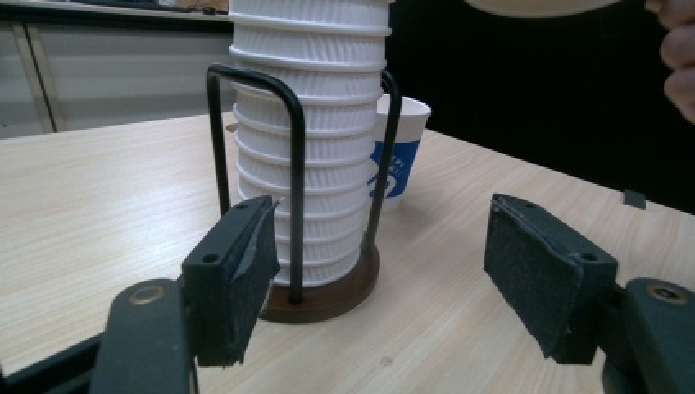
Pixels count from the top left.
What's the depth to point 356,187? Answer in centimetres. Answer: 19.1
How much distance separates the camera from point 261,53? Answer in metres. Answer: 0.153
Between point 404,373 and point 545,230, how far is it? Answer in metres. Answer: 0.127
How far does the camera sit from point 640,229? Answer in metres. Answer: 0.335
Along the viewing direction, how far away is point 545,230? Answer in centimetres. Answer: 7.8
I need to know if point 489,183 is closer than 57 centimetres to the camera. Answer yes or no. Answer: Yes.
